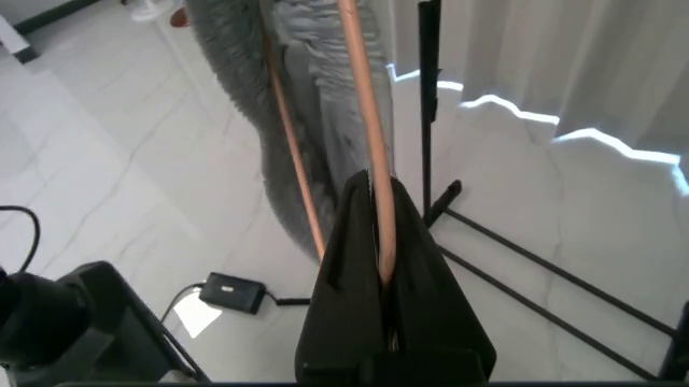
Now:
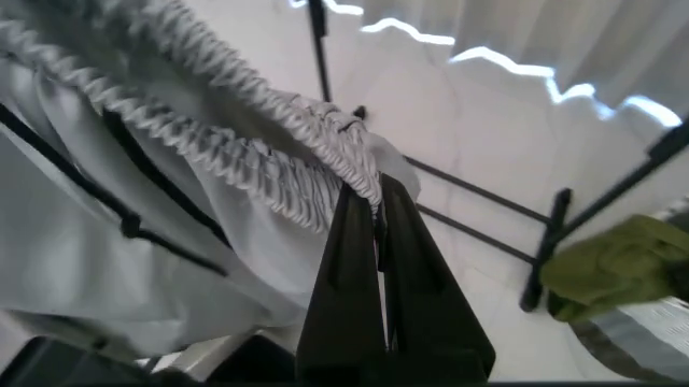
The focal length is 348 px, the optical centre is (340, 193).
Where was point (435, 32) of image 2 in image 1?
[538, 111]
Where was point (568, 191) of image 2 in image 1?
out of view
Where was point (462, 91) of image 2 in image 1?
[567, 173]
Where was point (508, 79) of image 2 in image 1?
[622, 162]
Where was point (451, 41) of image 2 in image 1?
[556, 120]
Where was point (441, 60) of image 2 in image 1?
[545, 139]
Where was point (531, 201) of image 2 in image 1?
[652, 308]
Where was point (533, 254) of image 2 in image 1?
[655, 372]
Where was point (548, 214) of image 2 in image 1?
[676, 326]
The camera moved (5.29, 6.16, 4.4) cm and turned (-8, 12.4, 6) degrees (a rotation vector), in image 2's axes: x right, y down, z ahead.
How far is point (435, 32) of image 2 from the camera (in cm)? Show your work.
Match in image 1: (538, 111)
Lens distortion: small
Corrected for the turn = (538, 111) rotated by (8, -12.4, -6) degrees = (443, 52)
Disparity in y = 52 - 32 = 20 px
Pixels from centre = 52 - 193 = -141 px
Depth = (focal length * move down - pixels from centre * move ahead) / disparity = (348 * 6.16 - (-141) * 4.4) / 20 = (2143.68 - (-620.4)) / 20 = 2764.08 / 20 = 138.2 cm
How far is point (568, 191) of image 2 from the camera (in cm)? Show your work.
Match in image 1: out of view, so can't triangulate
Depth by eye ≈ 102.5 cm
